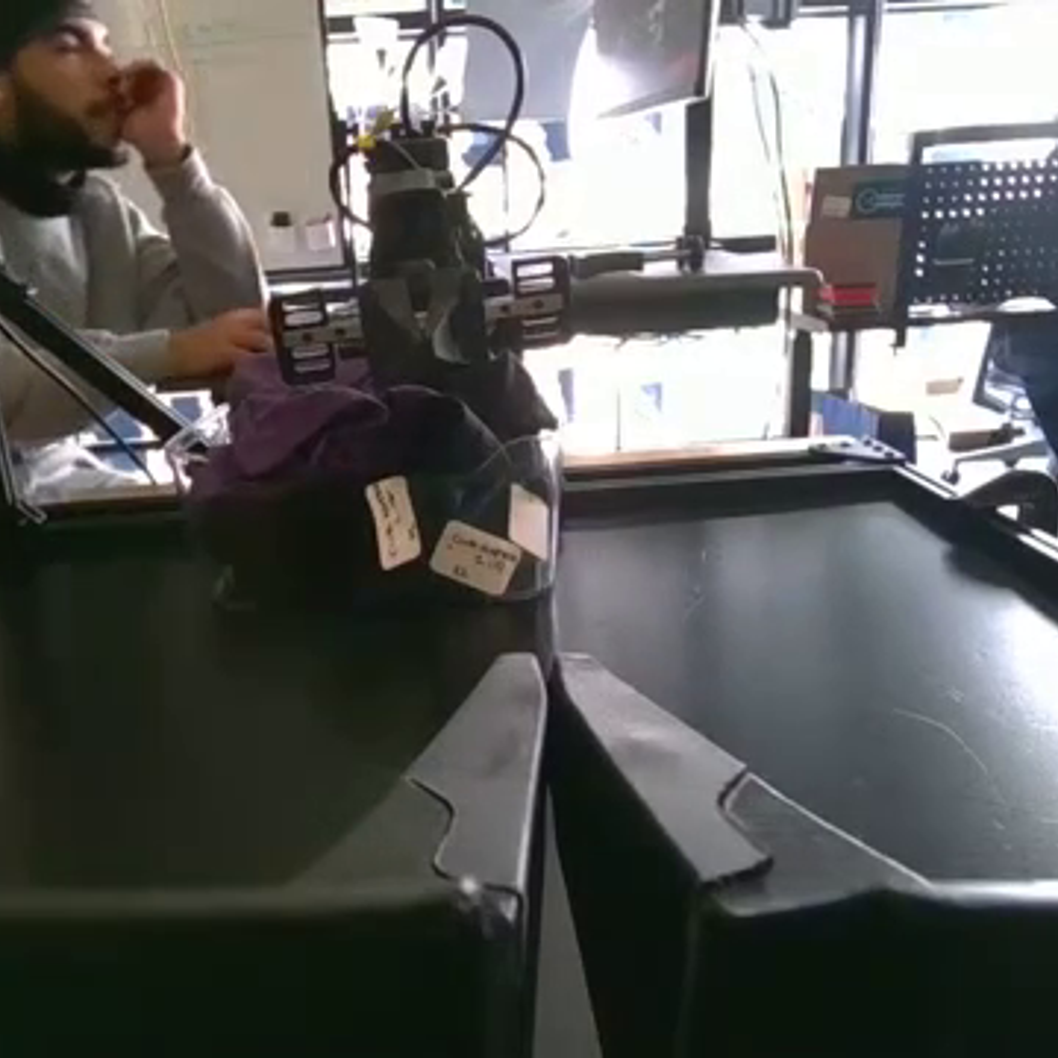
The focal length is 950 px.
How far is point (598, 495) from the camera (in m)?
0.78
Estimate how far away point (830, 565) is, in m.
0.62
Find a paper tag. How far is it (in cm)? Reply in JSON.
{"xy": [477, 559], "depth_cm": 59.3}
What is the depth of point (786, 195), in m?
2.36
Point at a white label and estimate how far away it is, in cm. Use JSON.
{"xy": [527, 509], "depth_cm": 60.4}
